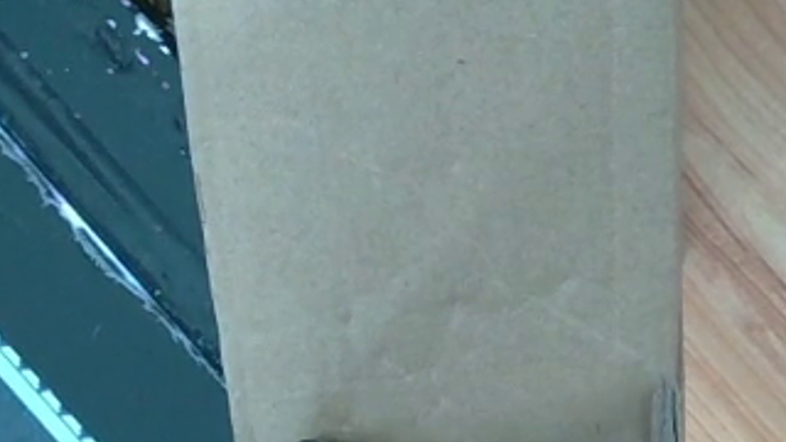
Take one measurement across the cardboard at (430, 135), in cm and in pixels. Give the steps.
Real span ≈ 6.0 cm
Endpoints: (193, 138), (677, 133)
Apparent span = √((677 − 193)² + (138 − 133)²) = 484 px
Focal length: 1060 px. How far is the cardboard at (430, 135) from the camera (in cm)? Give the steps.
Depth = focal length × real span / apparent span = 1060 × 6.0 / 484 = 13.1 cm
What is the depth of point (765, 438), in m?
0.312
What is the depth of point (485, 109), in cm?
12.7
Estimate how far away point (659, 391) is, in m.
0.131
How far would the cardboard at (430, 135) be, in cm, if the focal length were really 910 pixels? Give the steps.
Depth = focal length × real span / apparent span = 910 × 6.0 / 484 = 11.3 cm
